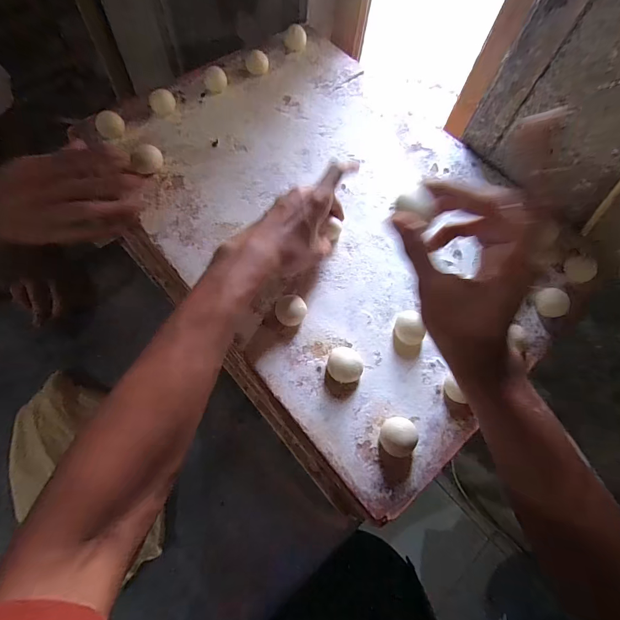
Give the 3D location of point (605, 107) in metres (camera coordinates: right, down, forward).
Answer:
(0.308, -0.212, 0.366)

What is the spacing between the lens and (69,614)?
0.177m

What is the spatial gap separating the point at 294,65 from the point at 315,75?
0.125 ft

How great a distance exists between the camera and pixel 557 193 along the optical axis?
17.51 inches

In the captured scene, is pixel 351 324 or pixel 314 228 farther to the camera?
pixel 351 324

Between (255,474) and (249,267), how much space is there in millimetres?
384

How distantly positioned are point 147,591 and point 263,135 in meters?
0.611

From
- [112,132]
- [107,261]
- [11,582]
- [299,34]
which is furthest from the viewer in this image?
[107,261]

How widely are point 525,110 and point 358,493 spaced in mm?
472

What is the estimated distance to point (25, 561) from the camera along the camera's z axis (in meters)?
0.185

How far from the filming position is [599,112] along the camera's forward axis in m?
0.373

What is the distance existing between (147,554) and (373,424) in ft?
1.178

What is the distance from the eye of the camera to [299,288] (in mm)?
389

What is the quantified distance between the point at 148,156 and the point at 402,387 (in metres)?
0.404

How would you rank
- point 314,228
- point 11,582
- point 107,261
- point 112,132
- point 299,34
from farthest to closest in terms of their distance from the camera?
point 107,261 > point 299,34 > point 112,132 > point 314,228 > point 11,582

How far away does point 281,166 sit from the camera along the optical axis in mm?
465

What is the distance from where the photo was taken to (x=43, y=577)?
0.184 metres

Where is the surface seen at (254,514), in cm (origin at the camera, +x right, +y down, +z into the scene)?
(-8.4, 30.9, 53.0)

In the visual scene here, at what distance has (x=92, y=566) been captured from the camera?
20.2 centimetres

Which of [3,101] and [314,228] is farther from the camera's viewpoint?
[3,101]

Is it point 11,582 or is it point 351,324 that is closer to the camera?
point 11,582

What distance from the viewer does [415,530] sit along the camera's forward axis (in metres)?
1.241

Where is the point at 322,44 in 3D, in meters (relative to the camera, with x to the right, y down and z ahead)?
(0.021, -0.438, 0.580)
